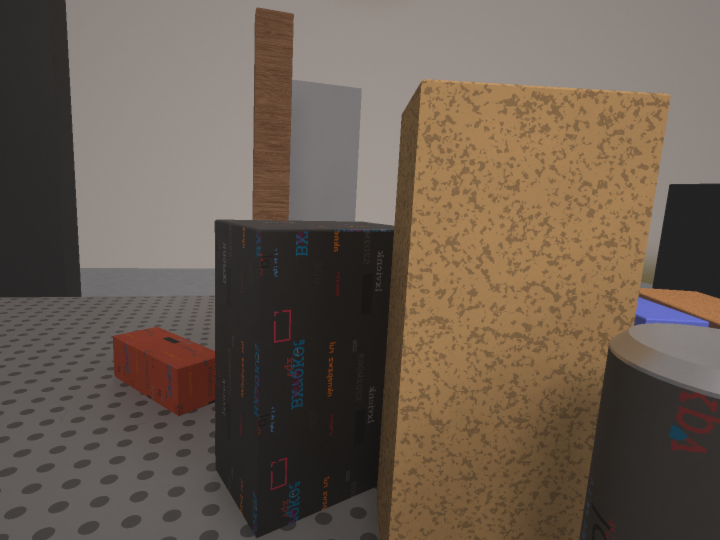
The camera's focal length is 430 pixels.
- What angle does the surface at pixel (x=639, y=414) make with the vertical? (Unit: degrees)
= 0
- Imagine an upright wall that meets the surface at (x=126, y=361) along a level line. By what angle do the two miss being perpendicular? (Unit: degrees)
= 90
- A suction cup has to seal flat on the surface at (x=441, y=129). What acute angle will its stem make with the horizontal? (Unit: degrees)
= 0
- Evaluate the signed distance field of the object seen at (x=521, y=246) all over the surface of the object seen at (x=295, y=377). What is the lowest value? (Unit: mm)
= 11
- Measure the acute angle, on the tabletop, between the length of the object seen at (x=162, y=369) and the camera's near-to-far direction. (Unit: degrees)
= 53
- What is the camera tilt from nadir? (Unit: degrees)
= 81
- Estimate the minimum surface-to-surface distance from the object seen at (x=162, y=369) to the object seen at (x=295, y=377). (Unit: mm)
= 76
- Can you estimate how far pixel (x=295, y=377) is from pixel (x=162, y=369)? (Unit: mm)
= 169
